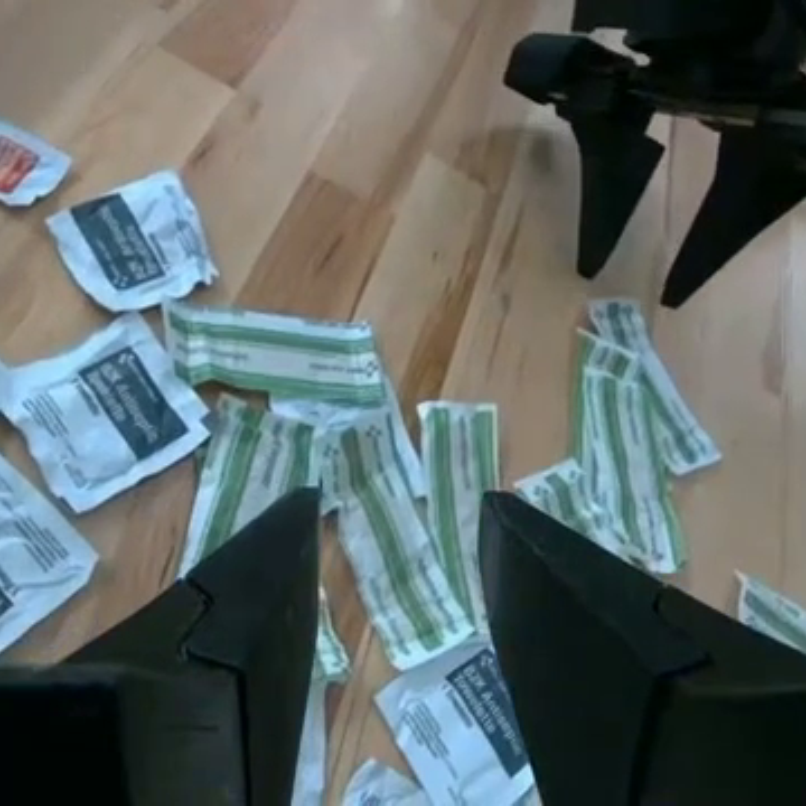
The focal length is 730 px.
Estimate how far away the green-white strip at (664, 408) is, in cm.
33.7
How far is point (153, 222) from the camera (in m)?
0.269
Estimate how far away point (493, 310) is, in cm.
32.1
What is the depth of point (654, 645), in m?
0.062
